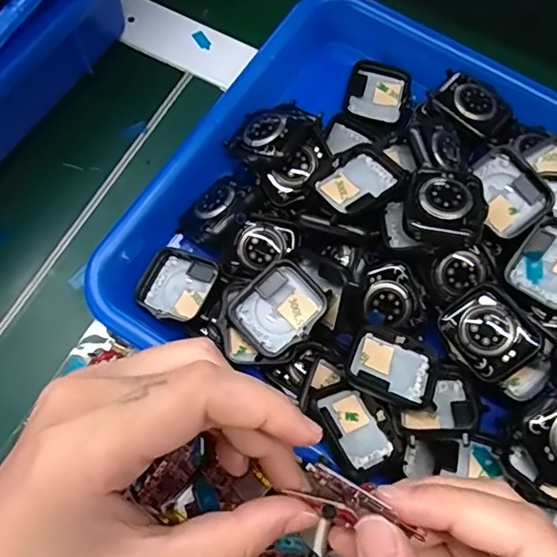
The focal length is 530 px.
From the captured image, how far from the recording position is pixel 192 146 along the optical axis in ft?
0.930

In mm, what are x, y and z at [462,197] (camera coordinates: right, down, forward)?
(86, -38, 249)

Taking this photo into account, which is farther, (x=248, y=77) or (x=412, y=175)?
(x=248, y=77)

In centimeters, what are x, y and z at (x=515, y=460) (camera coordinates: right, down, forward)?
(10.5, 8.1, 23.7)

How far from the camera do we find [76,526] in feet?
0.467

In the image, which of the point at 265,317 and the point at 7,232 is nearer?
the point at 265,317

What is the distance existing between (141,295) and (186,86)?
0.151m

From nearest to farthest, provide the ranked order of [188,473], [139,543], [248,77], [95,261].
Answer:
[139,543] < [188,473] < [95,261] < [248,77]

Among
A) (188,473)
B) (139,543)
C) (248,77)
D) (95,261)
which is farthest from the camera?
(248,77)

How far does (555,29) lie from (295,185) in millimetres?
979

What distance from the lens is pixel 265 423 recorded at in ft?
0.498

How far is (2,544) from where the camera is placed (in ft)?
0.488

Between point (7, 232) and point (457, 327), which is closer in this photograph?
point (457, 327)

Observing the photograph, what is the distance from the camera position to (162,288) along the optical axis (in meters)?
0.281

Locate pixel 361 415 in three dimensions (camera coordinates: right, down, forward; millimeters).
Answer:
(39, 64, 251)

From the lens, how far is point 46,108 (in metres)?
0.324

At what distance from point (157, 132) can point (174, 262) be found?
0.344 feet

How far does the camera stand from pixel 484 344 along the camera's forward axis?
24.7 centimetres

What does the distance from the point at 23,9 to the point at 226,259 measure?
0.154 m

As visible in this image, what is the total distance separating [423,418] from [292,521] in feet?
0.321

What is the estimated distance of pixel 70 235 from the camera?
312 mm

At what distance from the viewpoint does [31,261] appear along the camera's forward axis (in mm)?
303

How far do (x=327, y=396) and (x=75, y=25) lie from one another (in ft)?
0.797
